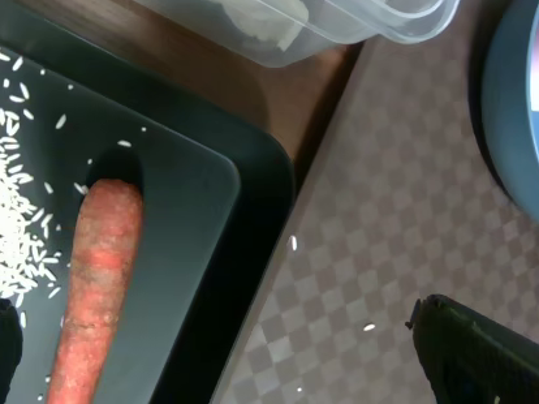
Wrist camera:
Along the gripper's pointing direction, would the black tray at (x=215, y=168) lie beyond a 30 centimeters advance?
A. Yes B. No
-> B. No
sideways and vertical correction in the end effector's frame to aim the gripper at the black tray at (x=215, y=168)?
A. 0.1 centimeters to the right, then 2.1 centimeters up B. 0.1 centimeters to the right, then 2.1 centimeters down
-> B. 0.1 centimeters to the right, then 2.1 centimeters down
